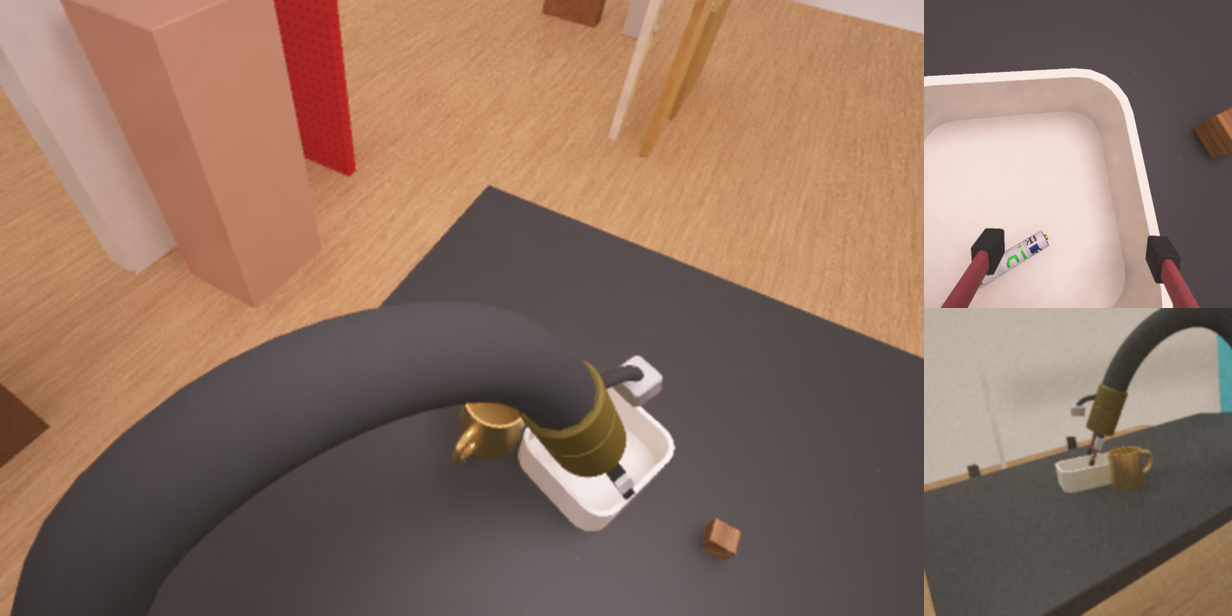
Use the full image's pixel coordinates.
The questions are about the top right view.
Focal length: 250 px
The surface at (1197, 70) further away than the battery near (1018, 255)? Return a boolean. true
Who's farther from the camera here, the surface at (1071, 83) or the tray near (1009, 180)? tray near (1009, 180)
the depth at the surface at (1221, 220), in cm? 18.1
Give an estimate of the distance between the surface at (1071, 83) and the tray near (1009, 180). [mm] 73
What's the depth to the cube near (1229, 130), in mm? 167
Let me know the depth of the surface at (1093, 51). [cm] 19.4
